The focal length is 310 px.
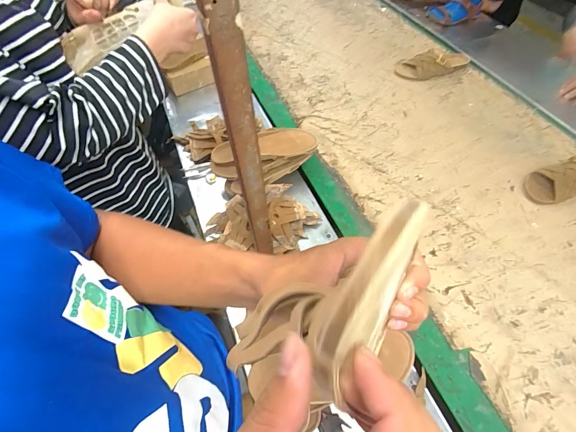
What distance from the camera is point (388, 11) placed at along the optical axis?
1.40m

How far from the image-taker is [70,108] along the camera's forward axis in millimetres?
448

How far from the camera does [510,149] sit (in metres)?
0.90

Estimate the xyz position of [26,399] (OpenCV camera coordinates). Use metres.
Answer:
(-0.136, 0.096, 0.161)

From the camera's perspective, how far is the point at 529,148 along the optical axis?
902 mm

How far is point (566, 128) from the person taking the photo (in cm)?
94.8

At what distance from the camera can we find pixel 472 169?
858 millimetres

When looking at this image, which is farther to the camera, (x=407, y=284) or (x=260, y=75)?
(x=260, y=75)

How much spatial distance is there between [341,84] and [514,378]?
3.110ft

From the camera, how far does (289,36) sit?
1.29 m

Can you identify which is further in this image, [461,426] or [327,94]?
[327,94]

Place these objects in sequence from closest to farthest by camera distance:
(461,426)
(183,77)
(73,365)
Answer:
(73,365)
(461,426)
(183,77)

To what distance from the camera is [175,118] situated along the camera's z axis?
1020 mm

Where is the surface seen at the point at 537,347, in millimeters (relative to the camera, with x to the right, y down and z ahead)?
(478, 252, 592)

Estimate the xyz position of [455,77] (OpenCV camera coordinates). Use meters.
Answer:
(0.589, -0.488, 1.089)

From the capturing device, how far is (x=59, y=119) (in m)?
0.44

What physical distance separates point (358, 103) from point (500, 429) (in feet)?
2.94

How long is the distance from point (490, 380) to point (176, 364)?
0.56 meters

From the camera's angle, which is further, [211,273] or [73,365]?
[211,273]

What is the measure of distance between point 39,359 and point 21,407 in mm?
24

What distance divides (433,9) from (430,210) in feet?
3.40

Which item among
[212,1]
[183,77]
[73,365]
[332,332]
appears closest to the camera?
[332,332]

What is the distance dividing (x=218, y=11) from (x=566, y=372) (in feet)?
2.60
